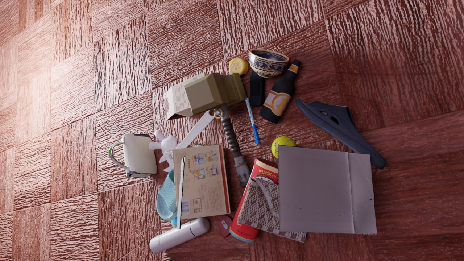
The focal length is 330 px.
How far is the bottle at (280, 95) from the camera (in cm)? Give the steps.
Edges: (298, 60), (266, 119)
True size ≈ 18.7 cm
Size in pixels = √((298 − 266)² + (119 − 60)²) = 67 px
Depth = focal length × true size ÷ size in pixels = 330 × 18.7 ÷ 67 = 92.1 cm
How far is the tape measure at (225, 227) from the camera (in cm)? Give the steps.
Edges: (226, 215), (222, 237)
True size ≈ 6.5 cm
Size in pixels = √((226 − 222)² + (237 − 215)²) = 22 px
Depth = focal length × true size ÷ size in pixels = 330 × 6.5 ÷ 22 = 97.5 cm
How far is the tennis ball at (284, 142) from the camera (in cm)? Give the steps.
Edges: (272, 152), (292, 138)
True size ≈ 6.6 cm
Size in pixels = √((292 − 272)² + (152 − 138)²) = 24 px
Depth = focal length × true size ÷ size in pixels = 330 × 6.6 ÷ 24 = 90.8 cm
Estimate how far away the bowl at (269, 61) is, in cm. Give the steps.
Edges: (248, 62), (289, 62)
True size ≈ 11.4 cm
Size in pixels = 289 − 248 = 41 px
Depth = focal length × true size ÷ size in pixels = 330 × 11.4 ÷ 41 = 91.8 cm
